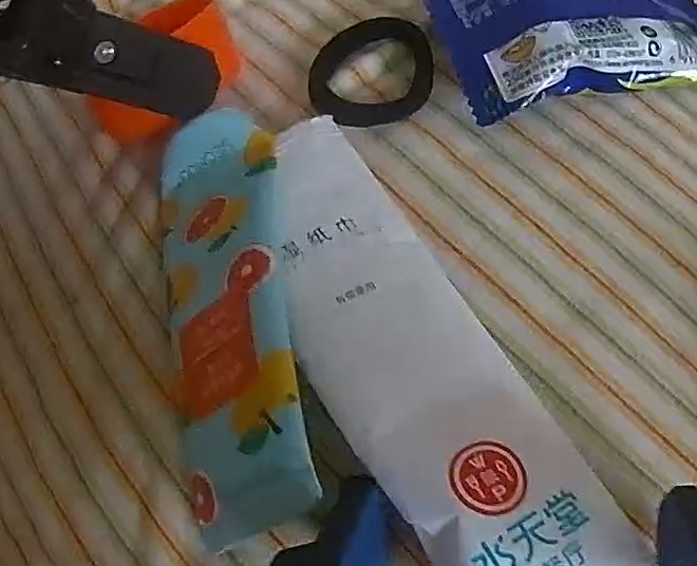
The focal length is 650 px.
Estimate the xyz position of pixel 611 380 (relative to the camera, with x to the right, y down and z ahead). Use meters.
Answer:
(0.056, 0.021, 0.130)

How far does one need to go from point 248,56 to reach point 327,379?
118 millimetres

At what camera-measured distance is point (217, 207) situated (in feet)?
0.49

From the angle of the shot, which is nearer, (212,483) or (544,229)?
(212,483)

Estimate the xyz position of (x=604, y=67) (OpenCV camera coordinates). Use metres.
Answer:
(0.065, -0.059, 0.156)

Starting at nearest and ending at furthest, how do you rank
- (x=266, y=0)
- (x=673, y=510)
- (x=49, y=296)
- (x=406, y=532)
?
(x=673, y=510)
(x=406, y=532)
(x=49, y=296)
(x=266, y=0)

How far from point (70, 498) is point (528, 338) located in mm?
112

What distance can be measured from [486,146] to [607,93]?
41 mm

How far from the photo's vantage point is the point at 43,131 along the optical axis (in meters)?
0.20

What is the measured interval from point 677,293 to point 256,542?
0.11 metres

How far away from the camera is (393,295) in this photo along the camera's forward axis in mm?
133

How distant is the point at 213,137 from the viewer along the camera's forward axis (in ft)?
0.53

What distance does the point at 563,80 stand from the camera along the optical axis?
157 millimetres

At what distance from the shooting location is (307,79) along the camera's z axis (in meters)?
0.19

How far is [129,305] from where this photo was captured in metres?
0.16

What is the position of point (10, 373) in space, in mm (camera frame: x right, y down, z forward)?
(-91, 21, 155)

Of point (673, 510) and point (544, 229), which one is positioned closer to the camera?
point (673, 510)

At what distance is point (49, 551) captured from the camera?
0.13 metres

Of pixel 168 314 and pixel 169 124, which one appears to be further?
pixel 169 124

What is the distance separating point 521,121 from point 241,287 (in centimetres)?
8.8

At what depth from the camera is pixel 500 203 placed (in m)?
0.16

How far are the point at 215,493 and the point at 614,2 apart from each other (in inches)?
6.46

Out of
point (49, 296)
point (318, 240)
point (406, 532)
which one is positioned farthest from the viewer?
point (49, 296)
